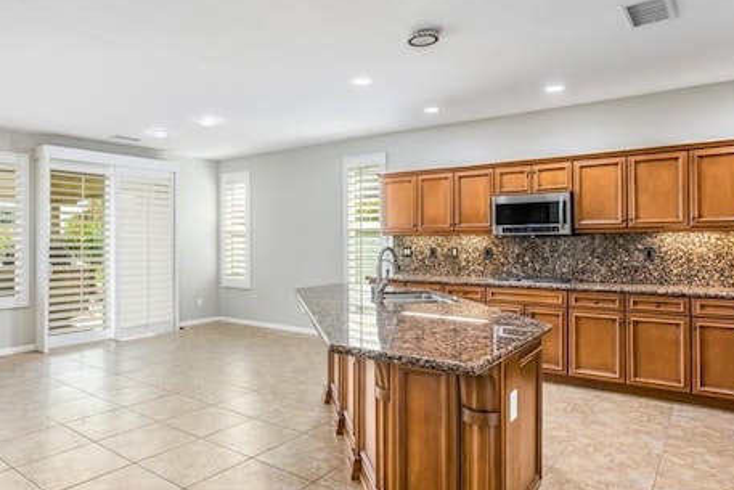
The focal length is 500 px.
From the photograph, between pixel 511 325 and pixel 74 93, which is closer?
pixel 511 325

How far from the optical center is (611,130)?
17.2ft

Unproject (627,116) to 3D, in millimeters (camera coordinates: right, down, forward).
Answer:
(2491, -1237, 5177)

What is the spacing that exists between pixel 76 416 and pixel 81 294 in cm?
308

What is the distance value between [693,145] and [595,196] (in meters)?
0.84

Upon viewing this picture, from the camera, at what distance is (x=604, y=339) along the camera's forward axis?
464cm

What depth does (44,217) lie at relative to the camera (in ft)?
19.3

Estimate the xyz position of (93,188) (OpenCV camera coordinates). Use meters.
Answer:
(-3.68, -0.76, 6.50)

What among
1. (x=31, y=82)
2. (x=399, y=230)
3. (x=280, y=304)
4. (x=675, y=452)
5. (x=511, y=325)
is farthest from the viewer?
(x=280, y=304)

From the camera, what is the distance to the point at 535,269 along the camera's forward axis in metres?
5.59

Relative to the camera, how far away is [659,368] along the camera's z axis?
4415mm

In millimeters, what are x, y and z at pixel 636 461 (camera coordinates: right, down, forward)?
(1627, 1325, 3205)

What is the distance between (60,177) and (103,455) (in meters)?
4.41

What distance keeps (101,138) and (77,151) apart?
18.6 inches

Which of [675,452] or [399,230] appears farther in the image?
[399,230]

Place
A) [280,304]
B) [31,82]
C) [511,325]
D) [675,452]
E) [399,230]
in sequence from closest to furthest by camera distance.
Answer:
[511,325], [675,452], [31,82], [399,230], [280,304]

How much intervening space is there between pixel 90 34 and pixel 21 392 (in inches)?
126

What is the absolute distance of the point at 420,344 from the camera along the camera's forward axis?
2.04 metres

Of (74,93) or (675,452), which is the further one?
(74,93)

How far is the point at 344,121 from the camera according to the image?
19.1 feet

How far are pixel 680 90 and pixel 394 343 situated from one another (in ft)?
14.3

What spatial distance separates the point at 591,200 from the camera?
5.02 metres

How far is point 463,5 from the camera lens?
10.1ft
